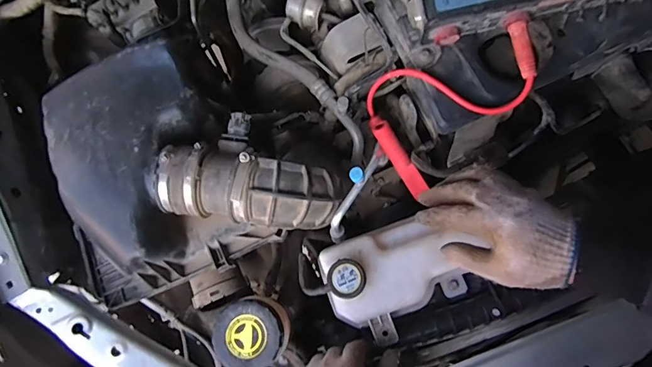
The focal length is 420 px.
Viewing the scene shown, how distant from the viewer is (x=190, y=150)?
528 mm

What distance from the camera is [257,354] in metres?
0.53

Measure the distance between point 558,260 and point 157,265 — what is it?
47.5 centimetres

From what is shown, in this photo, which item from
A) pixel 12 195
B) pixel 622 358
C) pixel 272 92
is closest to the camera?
pixel 622 358

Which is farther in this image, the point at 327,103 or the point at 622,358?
the point at 327,103

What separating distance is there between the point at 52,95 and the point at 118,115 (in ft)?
0.40

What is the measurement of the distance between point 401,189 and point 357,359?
0.28 metres

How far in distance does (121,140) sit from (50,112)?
12.7cm

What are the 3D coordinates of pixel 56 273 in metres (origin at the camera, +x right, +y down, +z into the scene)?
(-0.399, 0.133, 0.629)

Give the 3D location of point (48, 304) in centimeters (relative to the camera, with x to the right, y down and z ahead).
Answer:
(-35.8, 15.6, 54.7)

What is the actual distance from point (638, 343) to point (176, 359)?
548 mm

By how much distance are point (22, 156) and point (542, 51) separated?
0.77 metres

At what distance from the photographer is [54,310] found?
1.790 feet

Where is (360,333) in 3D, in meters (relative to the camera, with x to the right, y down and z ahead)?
(0.048, 0.206, 0.582)

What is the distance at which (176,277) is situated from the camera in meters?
0.59

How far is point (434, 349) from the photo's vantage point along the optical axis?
0.60 m

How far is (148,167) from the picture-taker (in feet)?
1.71

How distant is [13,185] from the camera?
1.971ft

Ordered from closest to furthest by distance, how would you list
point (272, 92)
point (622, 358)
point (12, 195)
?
point (622, 358) → point (12, 195) → point (272, 92)

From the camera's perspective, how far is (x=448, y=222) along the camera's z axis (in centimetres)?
44.5

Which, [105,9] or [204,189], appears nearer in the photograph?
[204,189]

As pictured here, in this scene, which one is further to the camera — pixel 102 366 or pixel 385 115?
pixel 385 115

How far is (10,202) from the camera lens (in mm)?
580
